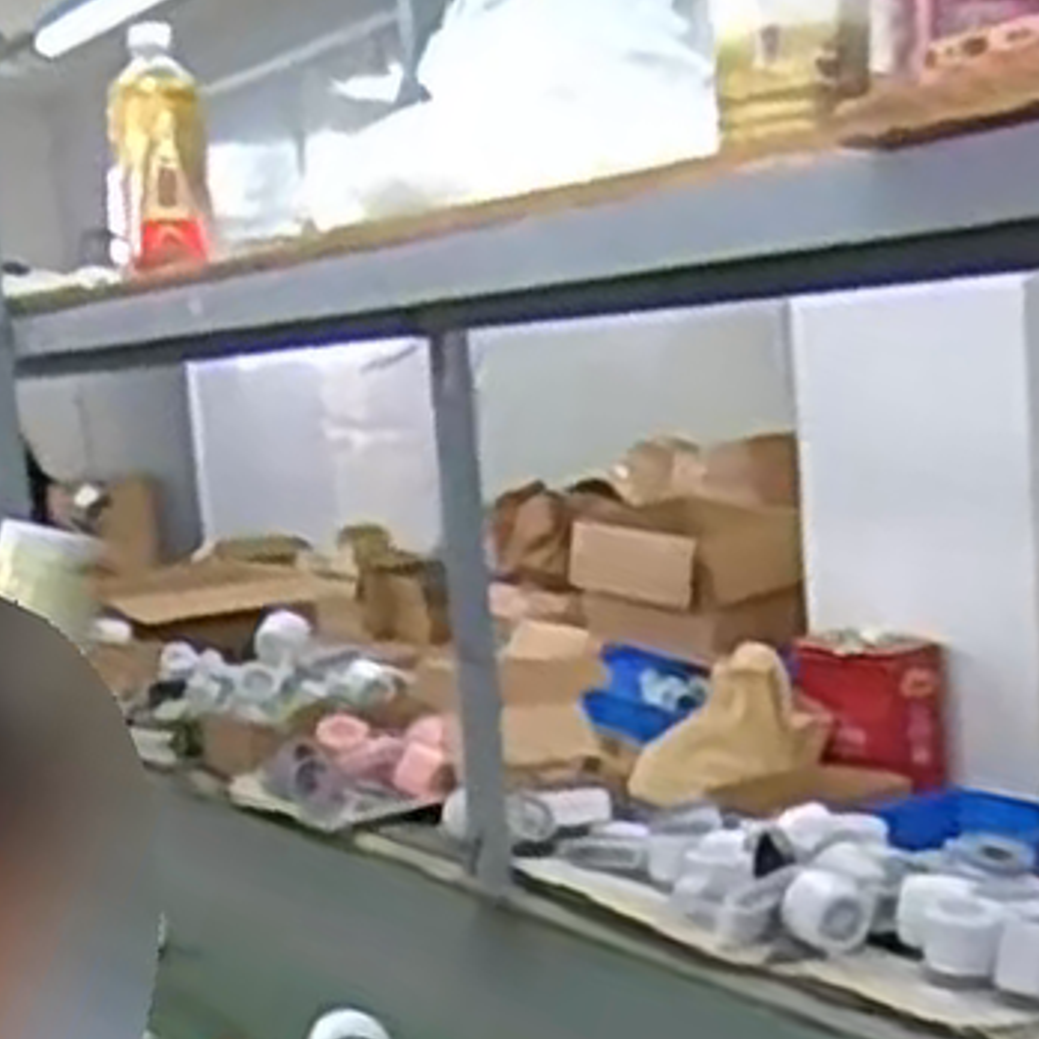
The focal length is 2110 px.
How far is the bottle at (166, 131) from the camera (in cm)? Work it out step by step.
Edge pixels: (149, 20), (162, 270)
True size ≈ 18.6 cm
Size in pixels = sqrt((162 - 149)^2 + (270 - 20)^2) = 250 px
Distance = focal length * true size / size in pixels = 2110 * 18.6 / 250 = 157.0 cm
